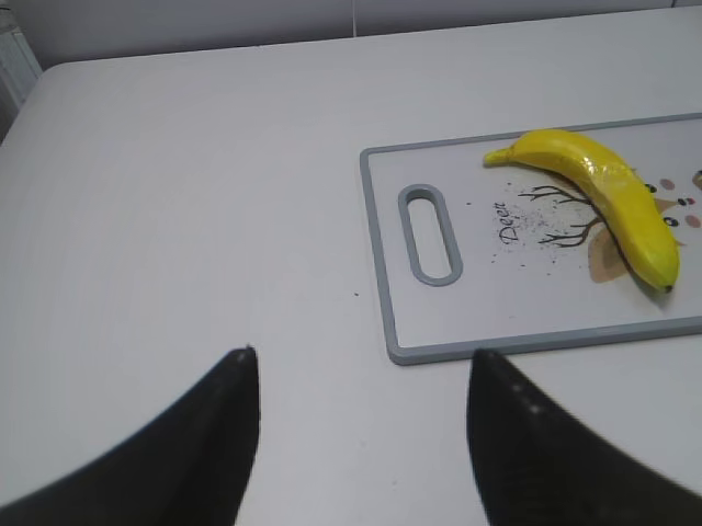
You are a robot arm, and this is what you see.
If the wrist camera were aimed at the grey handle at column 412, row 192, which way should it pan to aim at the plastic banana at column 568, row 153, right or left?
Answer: right
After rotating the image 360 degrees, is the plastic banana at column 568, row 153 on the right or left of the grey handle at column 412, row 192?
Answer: right
